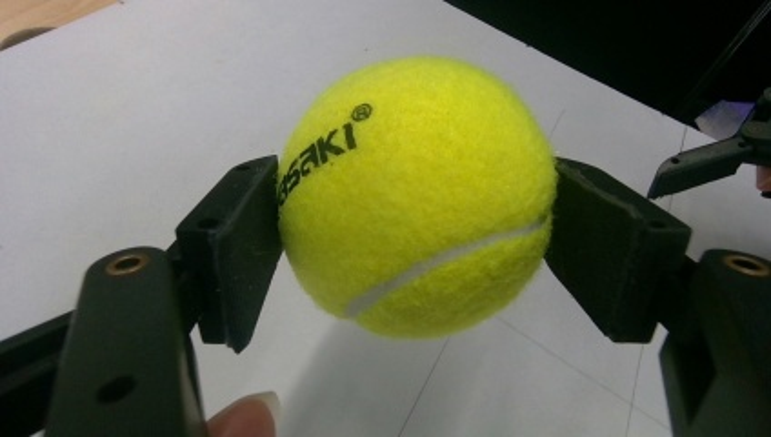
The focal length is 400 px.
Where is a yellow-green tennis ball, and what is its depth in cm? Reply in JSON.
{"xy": [419, 175], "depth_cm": 6.2}
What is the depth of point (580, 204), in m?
0.087
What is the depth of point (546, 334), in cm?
20.4
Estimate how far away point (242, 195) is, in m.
0.081
